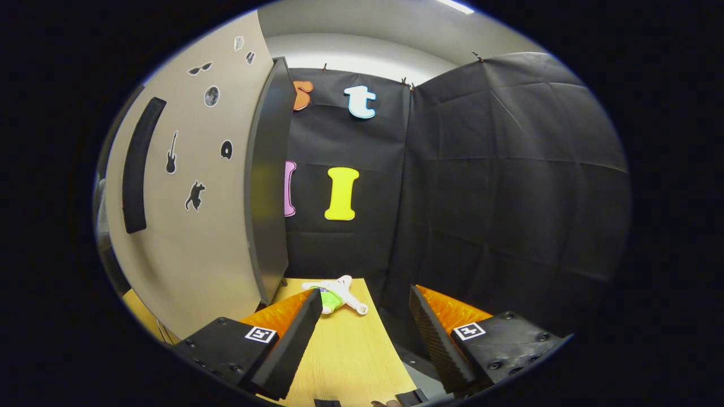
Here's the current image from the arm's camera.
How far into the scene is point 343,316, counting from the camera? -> approx. 50.3 centimeters
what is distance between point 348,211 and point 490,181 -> approx. 69.3 centimeters
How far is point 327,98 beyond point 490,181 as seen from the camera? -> approx. 24.3 centimeters
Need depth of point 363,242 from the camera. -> approx. 100.3 centimeters
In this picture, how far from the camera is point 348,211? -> approx. 94.7 centimeters
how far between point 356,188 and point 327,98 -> approx. 60.3 centimeters
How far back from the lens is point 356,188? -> approx. 93.8 centimeters
